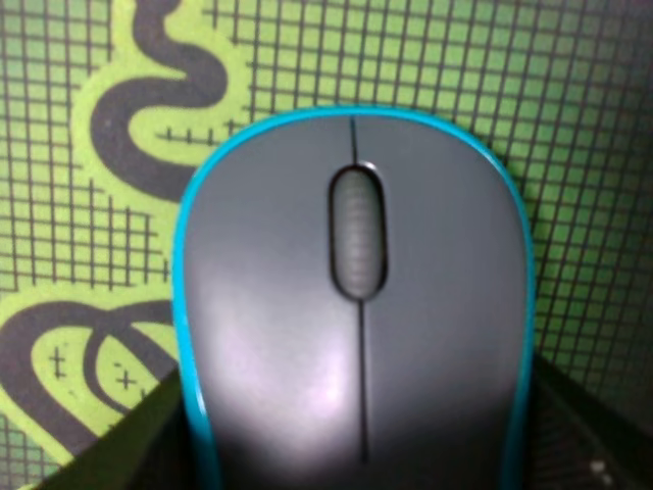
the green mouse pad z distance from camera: 0.119m.
